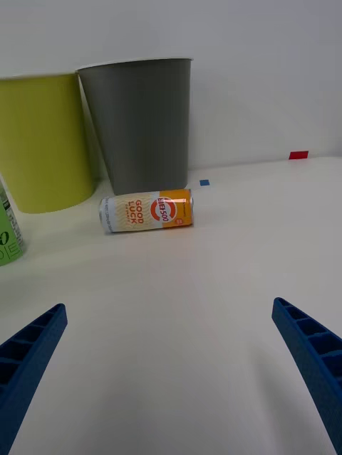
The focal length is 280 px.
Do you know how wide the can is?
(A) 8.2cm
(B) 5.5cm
B
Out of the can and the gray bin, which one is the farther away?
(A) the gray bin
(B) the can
A
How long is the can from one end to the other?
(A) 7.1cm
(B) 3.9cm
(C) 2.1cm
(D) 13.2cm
D
